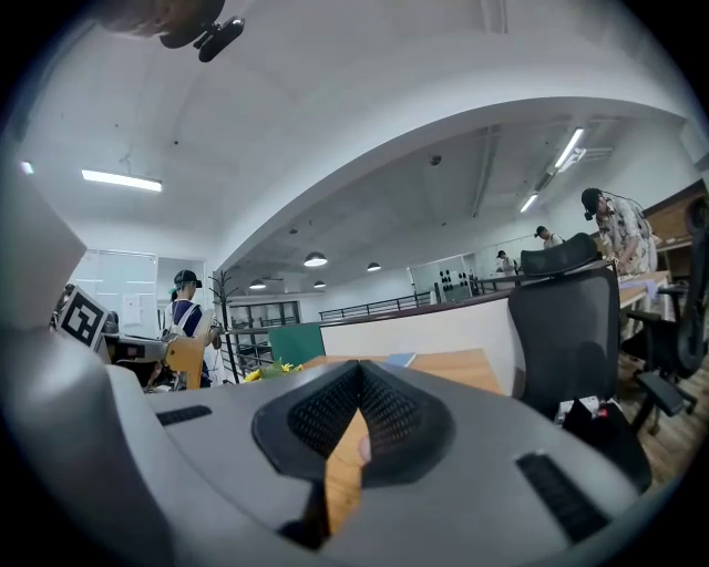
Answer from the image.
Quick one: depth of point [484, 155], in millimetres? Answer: 2296
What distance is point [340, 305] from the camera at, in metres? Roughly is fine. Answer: 5.44
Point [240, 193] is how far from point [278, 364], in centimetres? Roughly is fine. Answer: 285
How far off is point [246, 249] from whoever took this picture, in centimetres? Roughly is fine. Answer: 212
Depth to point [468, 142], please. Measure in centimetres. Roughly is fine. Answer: 208
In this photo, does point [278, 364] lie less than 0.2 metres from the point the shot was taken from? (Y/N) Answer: N.
